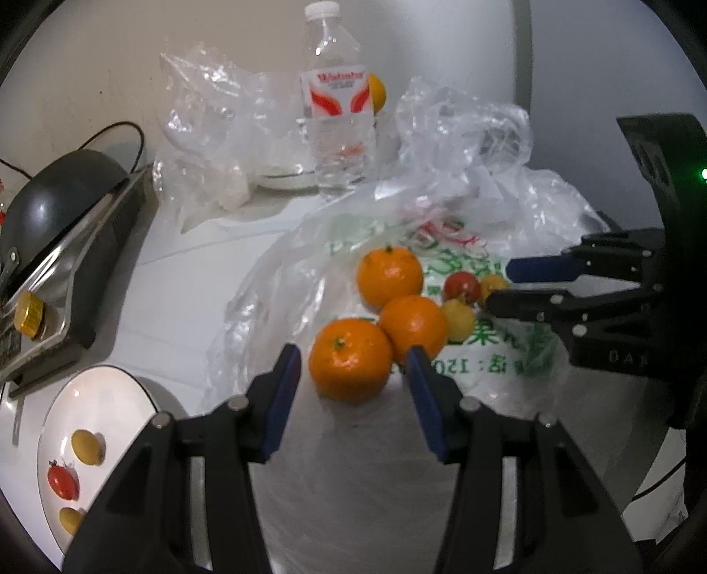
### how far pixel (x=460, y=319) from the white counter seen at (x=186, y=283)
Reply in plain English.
The white counter seen at (x=186, y=283) lies at a distance from pixel (x=460, y=319) of about 24.1 cm.

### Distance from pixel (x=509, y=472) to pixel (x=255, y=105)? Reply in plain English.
The segment joining pixel (x=255, y=105) and pixel (x=509, y=472) has a length of 33.3 cm.

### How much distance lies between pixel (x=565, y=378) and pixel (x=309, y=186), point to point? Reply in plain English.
Pixel (x=565, y=378) and pixel (x=309, y=186) sit about 32.1 cm from each other.

